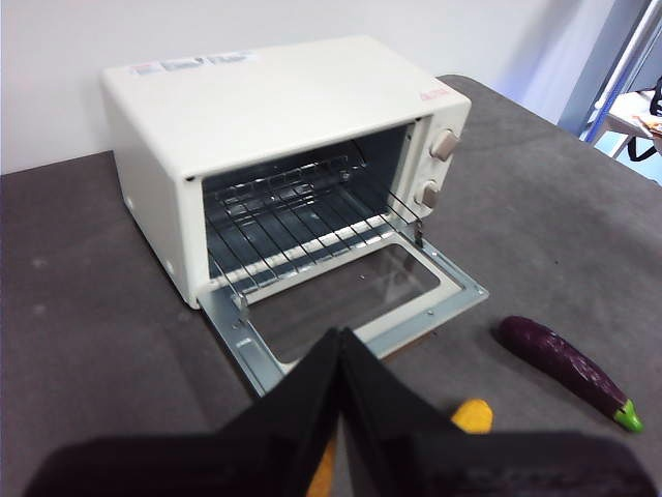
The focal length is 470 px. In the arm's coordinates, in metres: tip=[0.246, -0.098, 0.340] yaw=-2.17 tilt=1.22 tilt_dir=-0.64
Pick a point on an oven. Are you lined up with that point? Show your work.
Oven: pixel (279, 155)
Spot straight below the gripper: below the image
Error right in the image ≈ -0.044 m
Error up in the image ≈ 0.310 m
Image right, in the arm's axes = (cos(yaw), sin(yaw)) = (cos(-2.17), sin(-2.17)) = (-0.564, -0.826)
Image up, in the arm's axes = (-sin(yaw), cos(yaw)) = (0.826, -0.564)
Move = error right * image right + error up * image up = -0.044 * (-0.564, -0.826) + 0.310 * (0.826, -0.564) = (0.281, -0.138) m
Goal = tip + move = (0.246, -0.098) + (0.281, -0.138) = (0.527, -0.236) m
Distance to move = sqrt(0.281^2 + (-0.138)^2) = 0.313 m
Lined up (within 0.02 m)? 0.313 >= 0.02, so no
